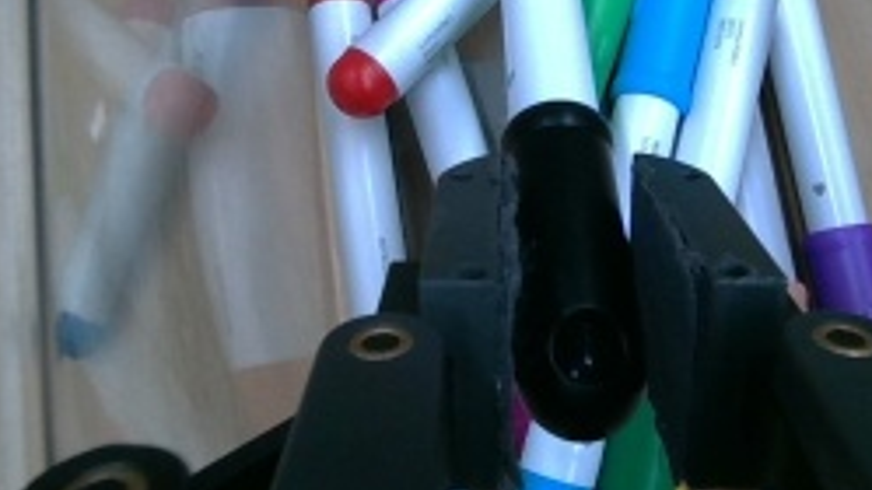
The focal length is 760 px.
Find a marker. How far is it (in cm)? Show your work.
Pixel: (849, 281)
Edges: (785, 122), (843, 110)
Apparent size = sqrt((843 - 785)^2 + (122 - 110)^2) = 59 px
True size: about 1.4 cm
Distance = focal length * true size / apparent size = 760 * 1.4 / 59 = 18.0 cm
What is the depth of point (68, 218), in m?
0.180
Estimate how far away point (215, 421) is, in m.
0.174
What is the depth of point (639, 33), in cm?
17.3
